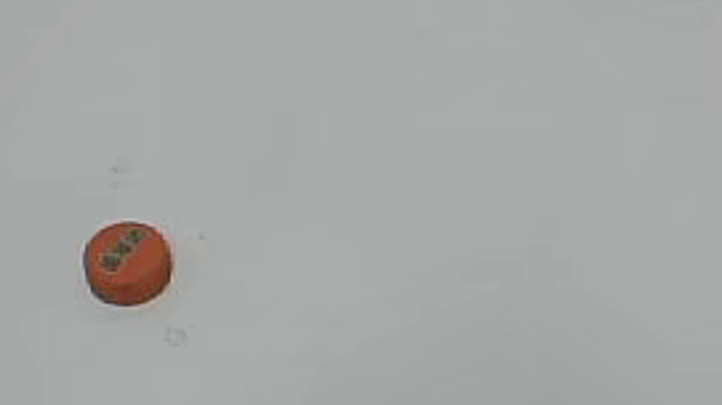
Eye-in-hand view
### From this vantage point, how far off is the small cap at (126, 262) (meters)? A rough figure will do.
Somewhere near 0.43 m.

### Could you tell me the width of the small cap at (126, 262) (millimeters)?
29 mm or so.

